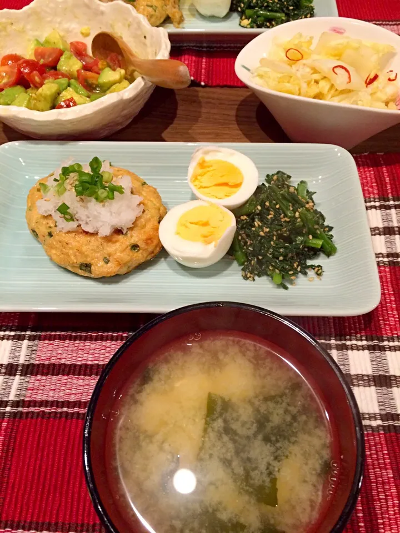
Prompt: Tell me the width of the sesame-dressed greens at (280, 232) in the real world. In millimeters, please.
Response: 68 mm.

Prompt: Tell me the width of the halved boiled egg at (197, 232) in the real world. In millimeters, please.
Response: 46 mm.

Prompt: Tell me the width of the chicken hamburger patty at (98, 247) in the real world. In millimeters, please.
Response: 81 mm.

Prompt: Tell me the width of the fried food on plate at (96, 222) in the real world. In millimeters, please.
Response: 90 mm.

